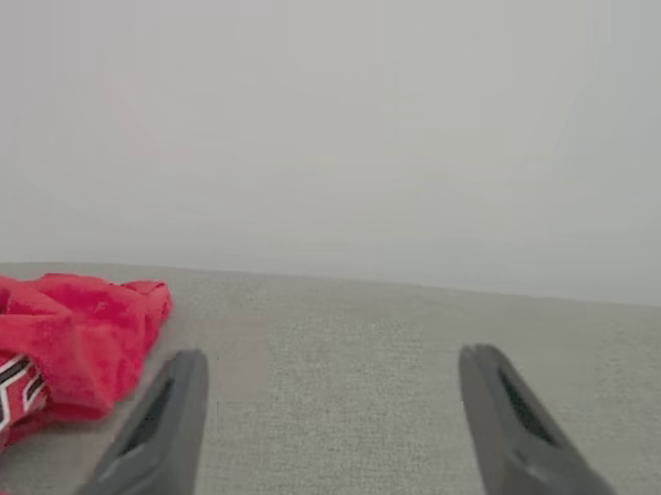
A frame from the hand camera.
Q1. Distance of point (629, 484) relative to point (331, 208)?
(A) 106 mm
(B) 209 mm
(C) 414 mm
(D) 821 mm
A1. C

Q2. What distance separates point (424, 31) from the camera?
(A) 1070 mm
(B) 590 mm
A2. B

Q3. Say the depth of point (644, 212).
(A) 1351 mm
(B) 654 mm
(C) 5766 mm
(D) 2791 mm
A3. B

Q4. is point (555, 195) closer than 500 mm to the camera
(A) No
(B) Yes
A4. A

